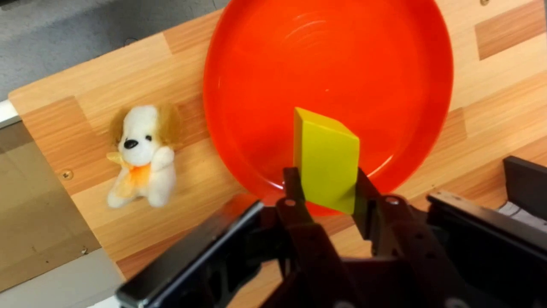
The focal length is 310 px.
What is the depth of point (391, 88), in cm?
22.7
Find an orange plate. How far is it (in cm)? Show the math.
Pixel: (326, 64)
Opposite edges: (203, 99), (450, 99)
Span in pixels = 450 - 203 = 247 px
Actual span ≈ 17.1 cm
Depth = focal length × actual span / span in pixels = 310 × 17.1 / 247 = 21.5 cm
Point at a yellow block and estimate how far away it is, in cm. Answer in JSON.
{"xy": [330, 164], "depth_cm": 15.6}
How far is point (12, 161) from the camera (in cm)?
29.1
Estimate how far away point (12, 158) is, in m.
0.290
